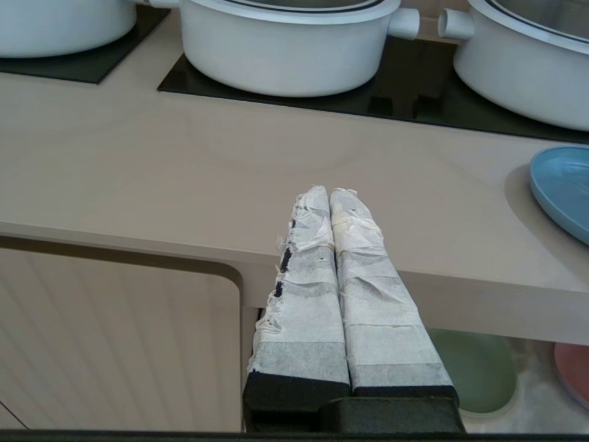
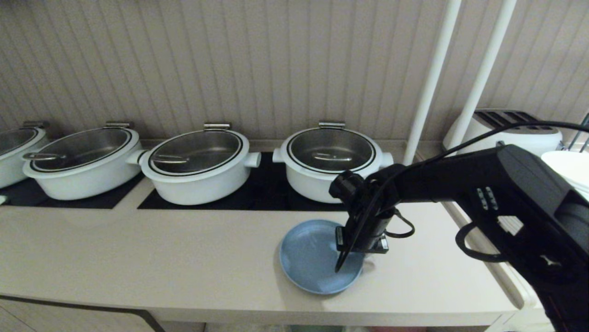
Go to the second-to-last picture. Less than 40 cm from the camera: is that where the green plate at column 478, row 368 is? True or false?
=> false
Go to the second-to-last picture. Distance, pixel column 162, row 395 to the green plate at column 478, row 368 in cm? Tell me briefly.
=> Approximately 54.4 cm.
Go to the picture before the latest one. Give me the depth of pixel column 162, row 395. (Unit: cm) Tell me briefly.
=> 53.5 cm.
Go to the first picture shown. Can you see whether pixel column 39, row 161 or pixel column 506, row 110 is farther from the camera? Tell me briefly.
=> I'd go with pixel column 506, row 110.
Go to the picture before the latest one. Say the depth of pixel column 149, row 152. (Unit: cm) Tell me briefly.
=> Roughly 41.2 cm.
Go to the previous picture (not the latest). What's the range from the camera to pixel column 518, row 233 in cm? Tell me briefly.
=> 37.7 cm from the camera.
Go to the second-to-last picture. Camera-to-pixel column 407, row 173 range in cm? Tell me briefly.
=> It's about 43.0 cm away.
